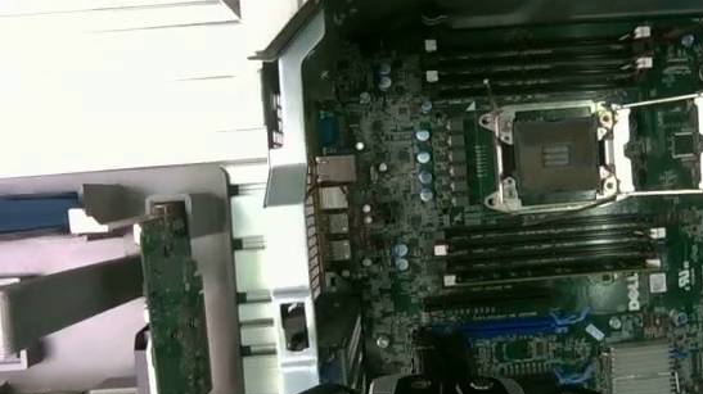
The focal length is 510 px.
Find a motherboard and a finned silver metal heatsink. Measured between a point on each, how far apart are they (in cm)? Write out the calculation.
Motherboard: at (532, 193), depth ≈ 35.3 cm
Finned silver metal heatsink: at (640, 366), depth ≈ 35.2 cm
Gap across the image ≈ 14.4 cm
Depth gap = 35.3 − 35.2 = 0.1 cm
Total distance = √(gap across the image² + depth gap²) = √(14.4² + 0.1²) = 14.4 cm
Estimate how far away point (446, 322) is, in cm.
35.5
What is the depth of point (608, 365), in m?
0.354
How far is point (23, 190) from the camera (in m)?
0.364
